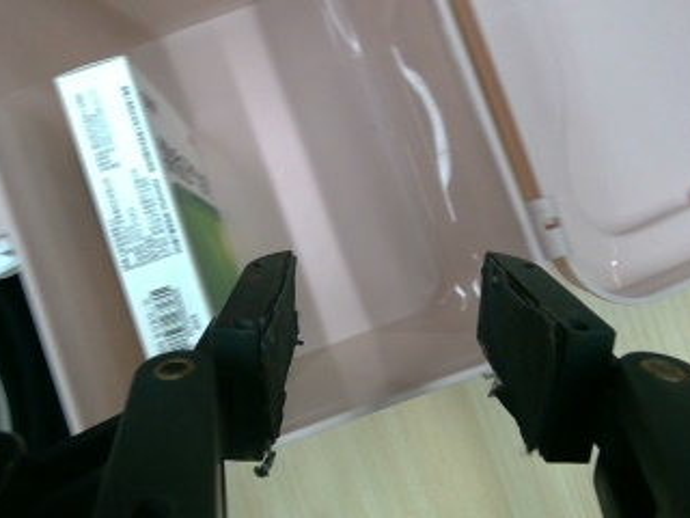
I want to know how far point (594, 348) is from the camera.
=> 0.070 meters
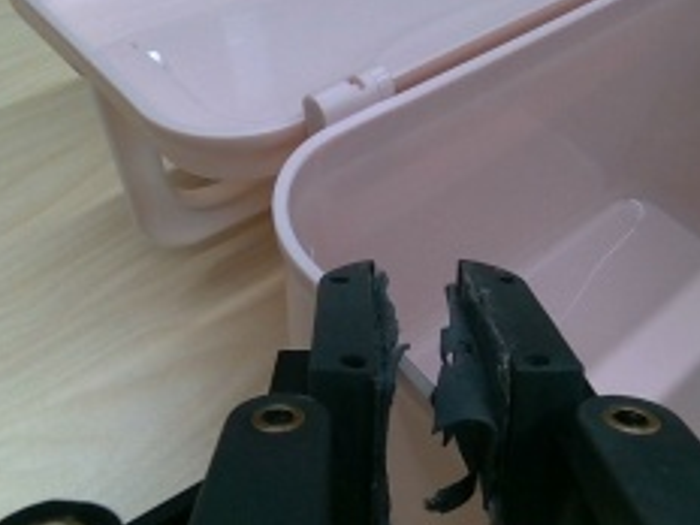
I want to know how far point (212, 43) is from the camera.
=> 0.215 meters
